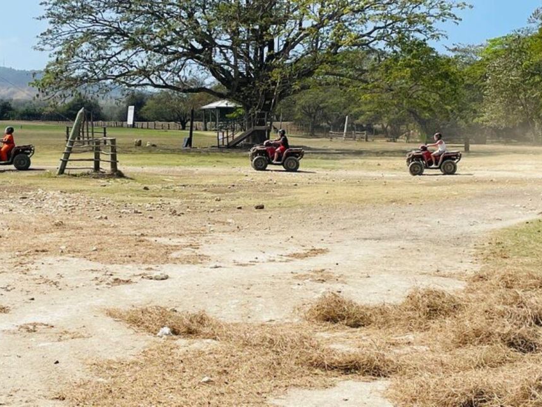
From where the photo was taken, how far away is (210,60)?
41.8 meters

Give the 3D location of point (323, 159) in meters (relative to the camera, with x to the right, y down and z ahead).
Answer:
(2.37, -2.01, 35.09)

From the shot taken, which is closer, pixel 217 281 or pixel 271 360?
pixel 271 360

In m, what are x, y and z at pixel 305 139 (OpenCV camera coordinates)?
(3.10, -5.77, 69.81)

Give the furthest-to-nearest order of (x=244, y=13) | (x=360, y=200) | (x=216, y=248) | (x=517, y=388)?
(x=244, y=13)
(x=360, y=200)
(x=216, y=248)
(x=517, y=388)

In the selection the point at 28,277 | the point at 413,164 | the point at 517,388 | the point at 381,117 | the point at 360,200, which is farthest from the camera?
the point at 381,117

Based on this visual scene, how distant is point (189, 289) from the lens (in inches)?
311

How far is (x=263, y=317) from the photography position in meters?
6.91

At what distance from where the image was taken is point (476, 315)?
6.17 m

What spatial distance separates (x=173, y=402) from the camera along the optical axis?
467 centimetres

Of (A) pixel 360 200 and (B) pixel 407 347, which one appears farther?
(A) pixel 360 200

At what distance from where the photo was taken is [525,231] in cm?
1191

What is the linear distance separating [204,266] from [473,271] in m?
3.14

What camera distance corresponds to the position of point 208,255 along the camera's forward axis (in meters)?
9.87

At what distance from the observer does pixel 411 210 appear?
593 inches

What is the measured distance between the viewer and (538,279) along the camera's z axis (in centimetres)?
752

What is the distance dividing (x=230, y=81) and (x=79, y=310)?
37.7 m

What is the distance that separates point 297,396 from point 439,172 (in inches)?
880

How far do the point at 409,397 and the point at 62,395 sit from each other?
84.5 inches

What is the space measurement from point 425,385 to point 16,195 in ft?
45.2

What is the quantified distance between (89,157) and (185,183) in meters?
13.3

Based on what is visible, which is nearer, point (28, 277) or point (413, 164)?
point (28, 277)

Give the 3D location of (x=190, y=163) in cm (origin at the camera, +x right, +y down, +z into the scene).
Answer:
(-323, -162, 3093)
